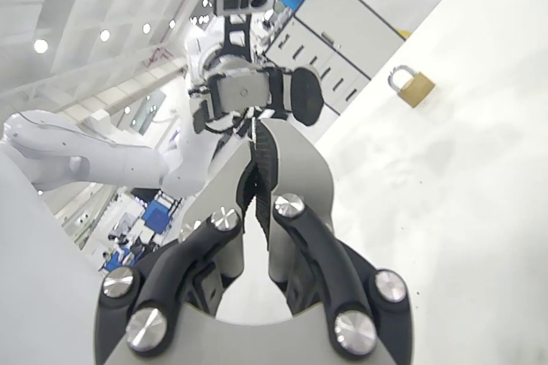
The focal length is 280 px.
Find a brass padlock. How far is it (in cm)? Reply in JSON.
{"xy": [419, 86], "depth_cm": 40.5}
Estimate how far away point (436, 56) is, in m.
0.444
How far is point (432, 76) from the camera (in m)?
0.424
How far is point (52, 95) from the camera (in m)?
4.524
